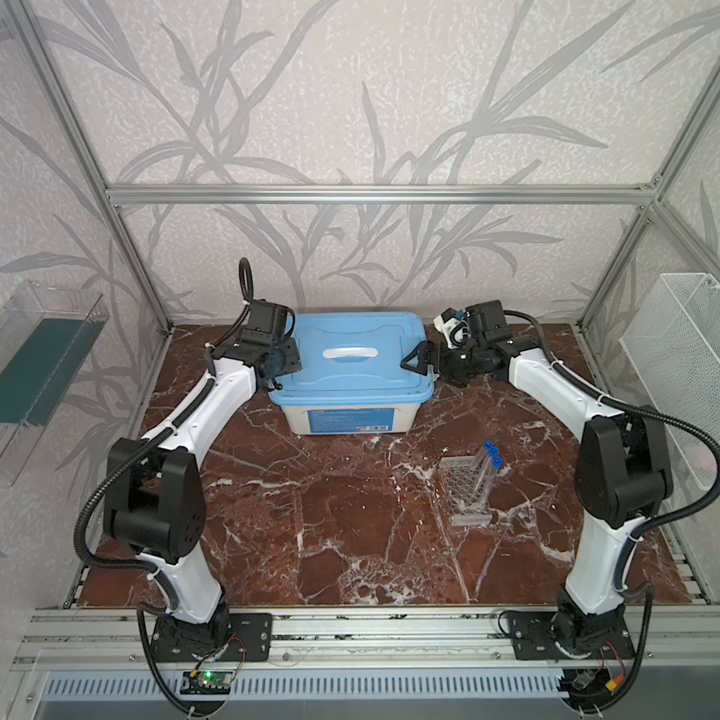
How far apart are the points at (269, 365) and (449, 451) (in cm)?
50.0
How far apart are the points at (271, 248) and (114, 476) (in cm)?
76.6
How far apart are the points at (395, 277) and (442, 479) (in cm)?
53.5
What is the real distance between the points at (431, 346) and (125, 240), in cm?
75.0
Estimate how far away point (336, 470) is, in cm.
95.9
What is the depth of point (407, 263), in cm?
114.0
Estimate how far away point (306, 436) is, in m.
1.00
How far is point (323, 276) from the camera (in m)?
1.17
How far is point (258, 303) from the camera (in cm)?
70.8
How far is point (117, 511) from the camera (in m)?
0.49
